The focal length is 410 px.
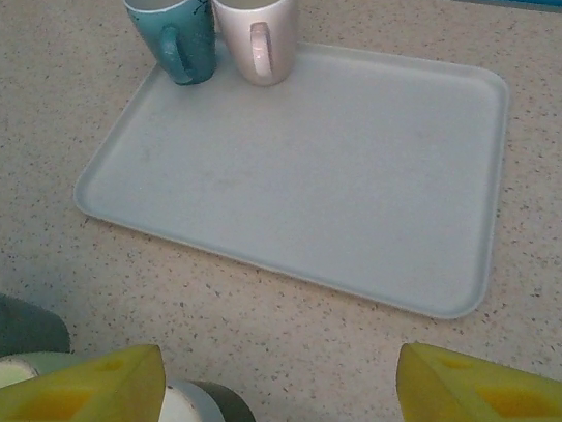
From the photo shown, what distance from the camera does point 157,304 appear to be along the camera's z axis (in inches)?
13.38

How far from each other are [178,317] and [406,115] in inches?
11.37

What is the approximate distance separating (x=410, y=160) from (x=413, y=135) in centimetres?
3.0

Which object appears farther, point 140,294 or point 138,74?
point 138,74

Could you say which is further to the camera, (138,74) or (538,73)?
(138,74)

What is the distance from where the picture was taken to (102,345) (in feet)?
1.07

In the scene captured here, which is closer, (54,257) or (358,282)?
(358,282)

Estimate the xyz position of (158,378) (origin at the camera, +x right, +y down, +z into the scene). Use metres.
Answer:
(-0.027, 0.038, 0.089)

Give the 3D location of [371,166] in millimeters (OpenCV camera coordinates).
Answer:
(84, -42, 383)

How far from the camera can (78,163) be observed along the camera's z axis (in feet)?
1.40

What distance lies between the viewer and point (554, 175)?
1.186 ft

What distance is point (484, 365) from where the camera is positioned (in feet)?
0.25

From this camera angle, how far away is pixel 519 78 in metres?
0.42

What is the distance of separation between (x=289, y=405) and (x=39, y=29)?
1.901 feet

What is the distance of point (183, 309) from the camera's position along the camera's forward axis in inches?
13.22

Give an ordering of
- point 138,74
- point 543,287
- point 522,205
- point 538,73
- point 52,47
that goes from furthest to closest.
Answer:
point 52,47 → point 138,74 → point 538,73 → point 522,205 → point 543,287

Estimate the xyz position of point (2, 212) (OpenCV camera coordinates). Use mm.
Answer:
(-284, 1, 404)

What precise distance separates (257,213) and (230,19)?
0.18 m

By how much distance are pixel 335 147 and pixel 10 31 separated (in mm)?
497

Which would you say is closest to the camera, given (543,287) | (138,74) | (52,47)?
(543,287)

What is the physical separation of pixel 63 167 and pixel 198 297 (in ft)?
0.71

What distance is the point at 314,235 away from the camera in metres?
0.35

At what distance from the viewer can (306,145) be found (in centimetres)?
40.2
